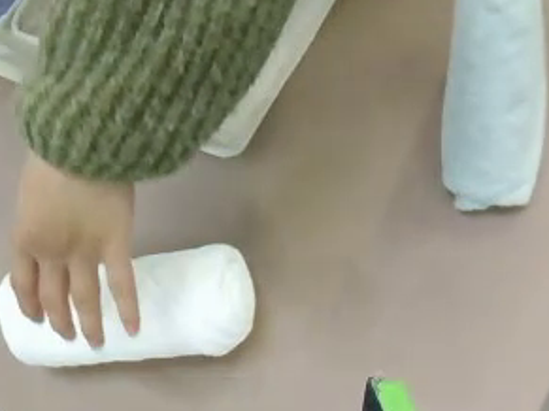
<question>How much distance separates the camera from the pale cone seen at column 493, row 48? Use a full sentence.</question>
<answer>The camera's distance to the pale cone seen at column 493, row 48 comes out to 47 cm.</answer>
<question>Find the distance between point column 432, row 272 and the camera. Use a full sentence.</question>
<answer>From the lens, point column 432, row 272 is about 52 cm away.</answer>
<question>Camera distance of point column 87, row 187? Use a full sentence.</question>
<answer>The camera sees point column 87, row 187 at a depth of 43 cm.</answer>
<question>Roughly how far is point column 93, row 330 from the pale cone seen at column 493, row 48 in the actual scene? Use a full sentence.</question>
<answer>The segment joining point column 93, row 330 and the pale cone seen at column 493, row 48 has a length of 35 cm.</answer>
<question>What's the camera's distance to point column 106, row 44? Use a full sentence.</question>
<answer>From the lens, point column 106, row 44 is about 36 cm away.</answer>
